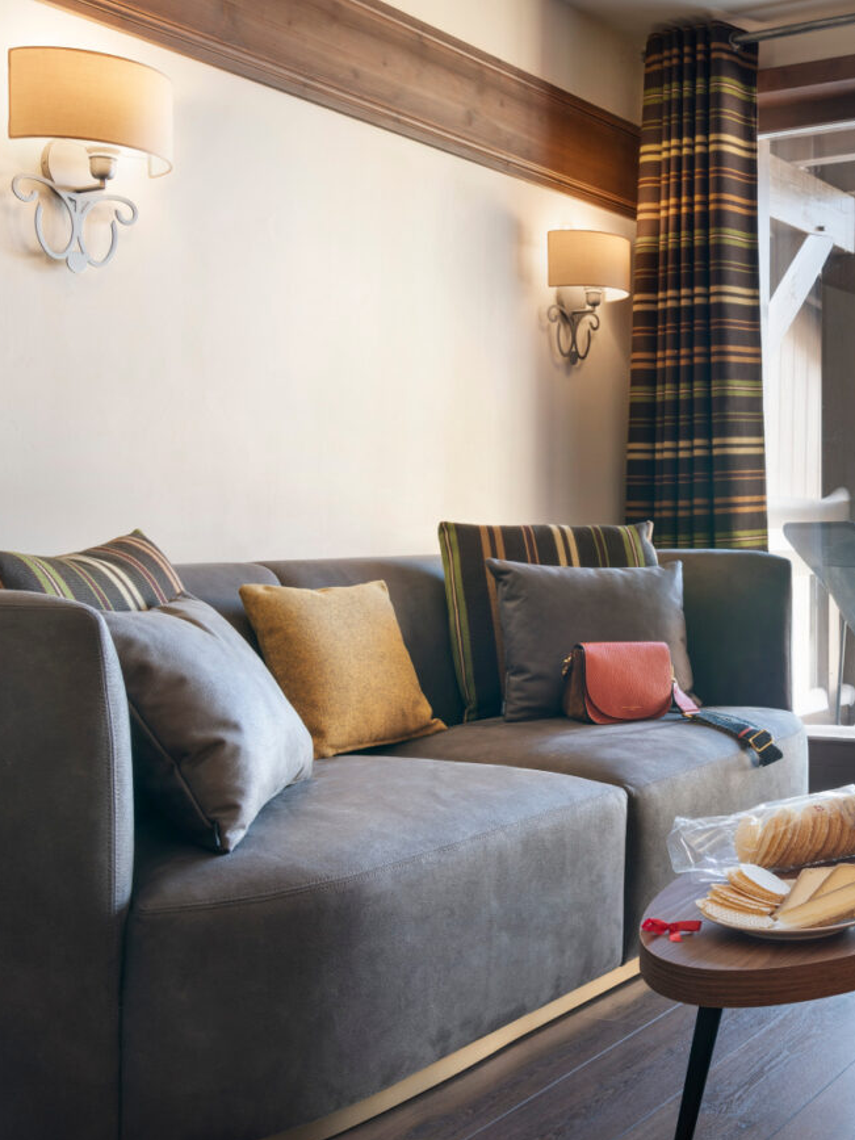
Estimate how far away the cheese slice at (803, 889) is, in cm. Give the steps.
Opposite edges: (776, 918), (838, 866)
Actual size ≈ 10.0 cm
Size in pixels = √((838 - 776)² + (918 - 866)²) = 81 px
Focal length ≈ 1320 px
Depth = focal length × actual size / size in pixels = 1320 × 10.0 / 81 = 163.0 cm
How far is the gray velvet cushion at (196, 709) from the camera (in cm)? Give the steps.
Opposite edges: (178, 599), (230, 852)
Actual size ≈ 36.4 cm
Size in pixels = √((230 - 178)² + (852 - 599)²) = 258 px
Depth = focal length × actual size / size in pixels = 1320 × 36.4 / 258 = 186.2 cm
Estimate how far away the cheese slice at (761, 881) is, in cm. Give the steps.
Opposite edges: (727, 872), (789, 893)
Actual size ≈ 8.0 cm
Size in pixels = √((789 - 727)² + (893 - 872)²) = 65 px
Depth = focal length × actual size / size in pixels = 1320 × 8.0 / 65 = 162.5 cm
